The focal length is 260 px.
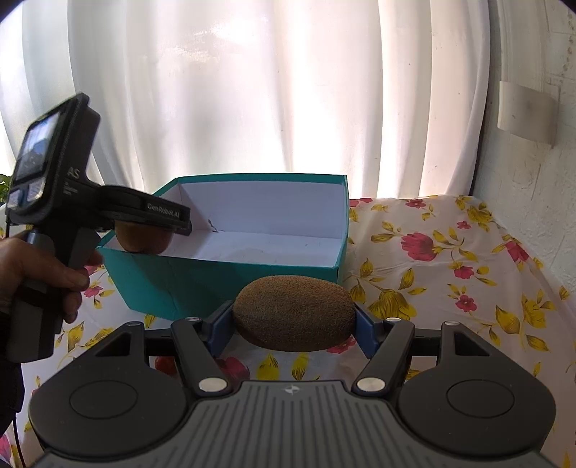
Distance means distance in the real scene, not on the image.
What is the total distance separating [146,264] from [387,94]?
44.6 centimetres

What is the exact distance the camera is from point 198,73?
386 mm

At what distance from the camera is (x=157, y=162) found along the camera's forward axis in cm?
48.1

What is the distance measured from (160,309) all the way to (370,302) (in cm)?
25.8

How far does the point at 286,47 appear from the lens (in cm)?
36.0

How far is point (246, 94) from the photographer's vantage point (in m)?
0.415

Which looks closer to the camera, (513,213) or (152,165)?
(513,213)

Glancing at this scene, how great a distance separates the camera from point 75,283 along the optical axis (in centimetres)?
14.0

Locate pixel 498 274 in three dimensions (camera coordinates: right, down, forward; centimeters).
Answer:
(31.7, 5.0, 31.8)

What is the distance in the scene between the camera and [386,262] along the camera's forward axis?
0.370 meters

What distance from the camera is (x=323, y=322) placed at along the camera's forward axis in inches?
4.40

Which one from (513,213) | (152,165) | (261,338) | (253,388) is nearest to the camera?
(253,388)

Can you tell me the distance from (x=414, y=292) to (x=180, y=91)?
501 millimetres

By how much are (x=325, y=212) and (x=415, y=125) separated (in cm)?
25.0

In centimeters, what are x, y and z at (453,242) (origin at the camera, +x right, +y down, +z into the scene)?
(27.6, 0.0, 39.8)

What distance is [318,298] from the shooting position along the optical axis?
116 millimetres

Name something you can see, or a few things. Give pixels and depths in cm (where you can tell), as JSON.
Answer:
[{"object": "brown kiwi", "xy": [293, 311], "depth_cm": 11.3}, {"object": "apple", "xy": [144, 239]}, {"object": "rough white wall", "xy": [533, 162]}, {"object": "floral tablecloth", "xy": [450, 273], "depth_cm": 33.8}]

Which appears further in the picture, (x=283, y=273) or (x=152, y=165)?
(x=152, y=165)
